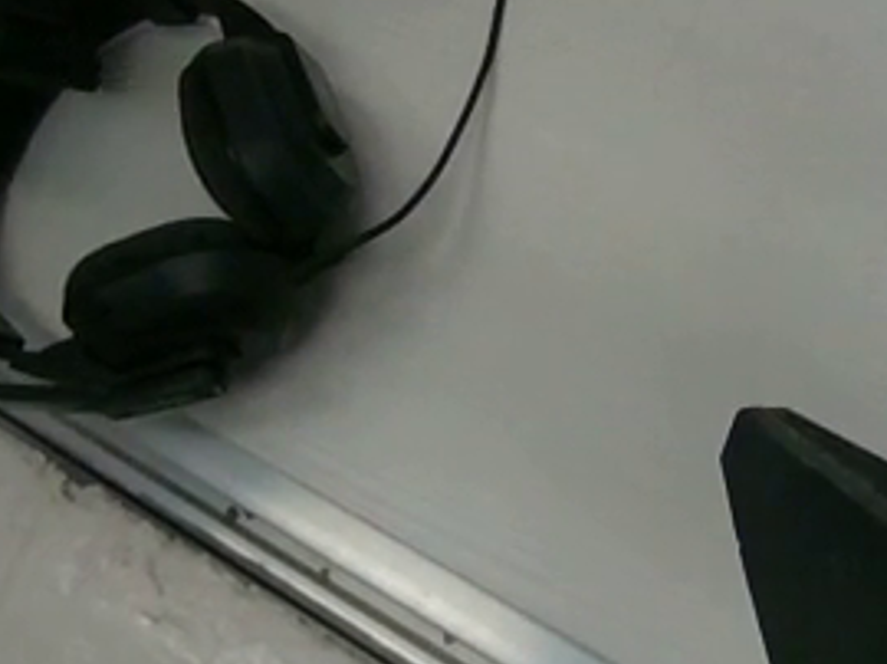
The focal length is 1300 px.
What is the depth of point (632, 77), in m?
0.451
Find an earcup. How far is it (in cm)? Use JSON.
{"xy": [267, 149], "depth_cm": 43.4}
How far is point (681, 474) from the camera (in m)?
0.408
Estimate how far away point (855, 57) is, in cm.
41.9
